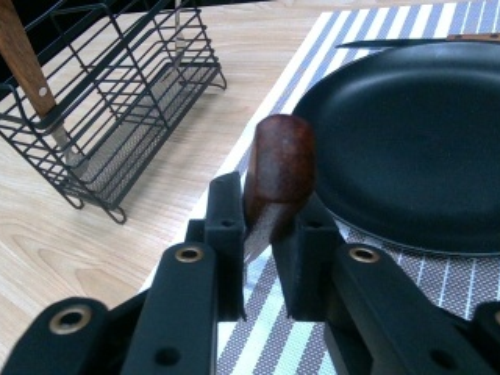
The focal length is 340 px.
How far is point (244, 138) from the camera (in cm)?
33.6
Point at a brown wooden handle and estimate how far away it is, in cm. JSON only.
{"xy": [27, 61], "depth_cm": 19.2}
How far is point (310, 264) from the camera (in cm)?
7.8
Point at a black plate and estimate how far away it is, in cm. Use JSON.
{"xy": [428, 116], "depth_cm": 27.3}
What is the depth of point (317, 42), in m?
0.407
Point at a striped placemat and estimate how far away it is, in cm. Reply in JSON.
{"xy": [267, 344], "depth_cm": 20.7}
